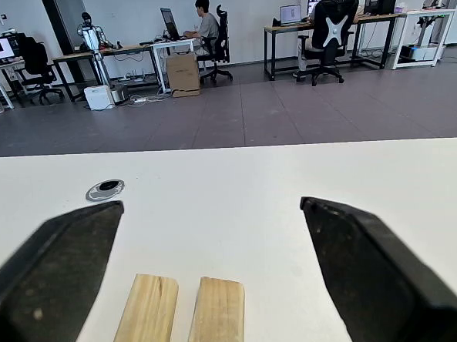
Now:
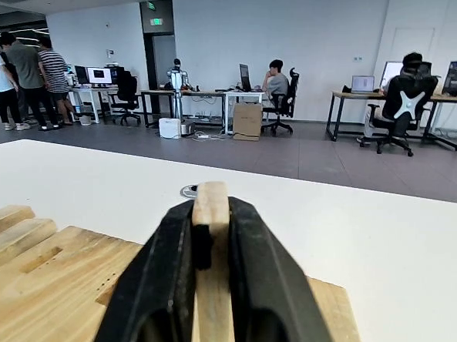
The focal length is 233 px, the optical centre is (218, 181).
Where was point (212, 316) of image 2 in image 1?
out of view
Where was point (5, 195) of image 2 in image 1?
out of view
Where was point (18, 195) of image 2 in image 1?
out of view
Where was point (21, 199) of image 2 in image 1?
out of view
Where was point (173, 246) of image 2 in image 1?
on the gripper
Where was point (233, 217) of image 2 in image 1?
on the gripper
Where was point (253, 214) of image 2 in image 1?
on the gripper
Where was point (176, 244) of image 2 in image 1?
on the gripper
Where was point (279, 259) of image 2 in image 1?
on the gripper
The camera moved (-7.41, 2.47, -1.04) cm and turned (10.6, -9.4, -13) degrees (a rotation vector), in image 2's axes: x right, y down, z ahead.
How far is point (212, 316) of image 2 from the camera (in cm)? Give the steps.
Match in image 1: out of view, so can't triangulate
Estimated depth ≈ 8.4 cm
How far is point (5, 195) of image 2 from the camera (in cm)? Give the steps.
Match in image 1: out of view, so can't triangulate
Estimated depth ≈ 33.6 cm
